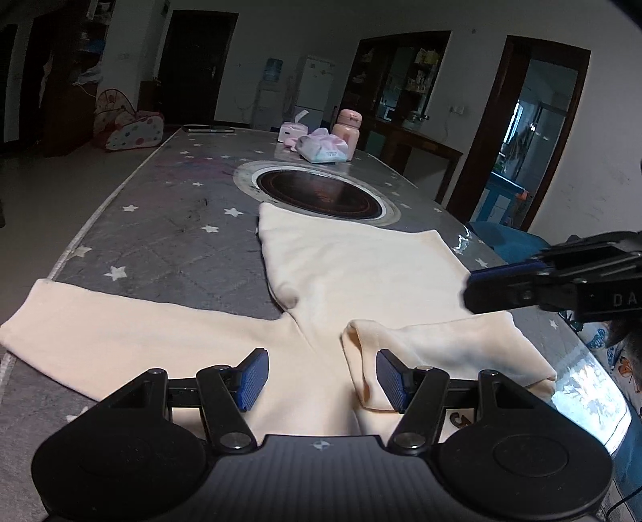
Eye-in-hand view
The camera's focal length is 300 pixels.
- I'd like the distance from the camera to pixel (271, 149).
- ~74.3 centimetres
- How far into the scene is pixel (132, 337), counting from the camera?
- ~17.4 centimetres
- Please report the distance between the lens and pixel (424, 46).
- ~265.5 centimetres
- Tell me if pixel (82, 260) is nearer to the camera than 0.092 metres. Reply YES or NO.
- NO
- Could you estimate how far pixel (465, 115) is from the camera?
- ~221.8 centimetres
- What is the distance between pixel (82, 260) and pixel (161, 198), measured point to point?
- ~17.0 centimetres
